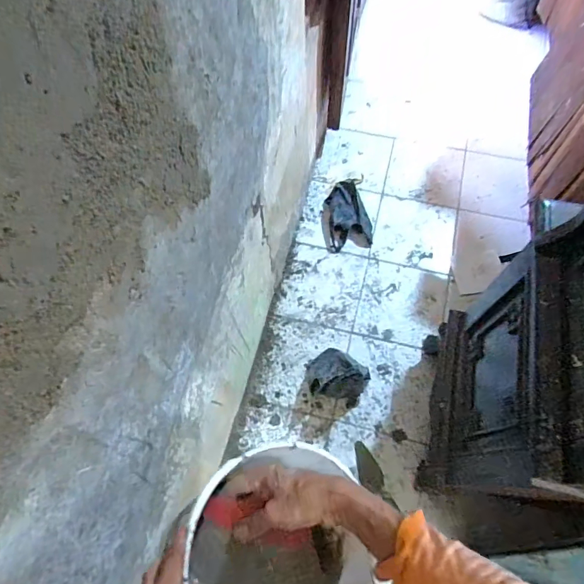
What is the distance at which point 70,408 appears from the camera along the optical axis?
500mm

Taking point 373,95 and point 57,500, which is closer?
point 57,500

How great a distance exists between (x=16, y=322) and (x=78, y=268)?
90 mm

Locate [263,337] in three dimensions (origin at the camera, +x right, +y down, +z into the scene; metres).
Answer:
(-0.097, 0.156, 1.488)

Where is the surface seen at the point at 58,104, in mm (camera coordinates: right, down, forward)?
(-206, -166, 379)

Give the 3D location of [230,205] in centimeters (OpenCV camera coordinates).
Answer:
(-12.7, -17.9, 88.7)

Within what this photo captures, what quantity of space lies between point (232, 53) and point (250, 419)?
105.7 centimetres

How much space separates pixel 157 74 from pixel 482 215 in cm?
141.3

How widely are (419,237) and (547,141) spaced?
1.655ft

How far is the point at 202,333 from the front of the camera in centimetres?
88.7

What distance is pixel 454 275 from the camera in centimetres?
159.3

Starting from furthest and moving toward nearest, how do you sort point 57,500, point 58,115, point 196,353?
point 196,353 > point 57,500 > point 58,115

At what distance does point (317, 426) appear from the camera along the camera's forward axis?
138.6cm

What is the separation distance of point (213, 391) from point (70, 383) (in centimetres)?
59.2

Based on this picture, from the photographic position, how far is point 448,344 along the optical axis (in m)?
1.206

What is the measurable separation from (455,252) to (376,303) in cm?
38.1

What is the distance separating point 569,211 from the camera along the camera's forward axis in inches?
27.70

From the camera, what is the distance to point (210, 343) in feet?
3.151

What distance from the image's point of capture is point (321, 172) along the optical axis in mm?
1766

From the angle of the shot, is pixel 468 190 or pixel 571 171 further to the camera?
pixel 468 190

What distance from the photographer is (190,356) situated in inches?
33.39

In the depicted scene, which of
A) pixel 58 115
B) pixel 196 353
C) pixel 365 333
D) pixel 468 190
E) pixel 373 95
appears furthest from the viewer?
pixel 373 95

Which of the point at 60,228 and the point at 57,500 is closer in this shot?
the point at 60,228
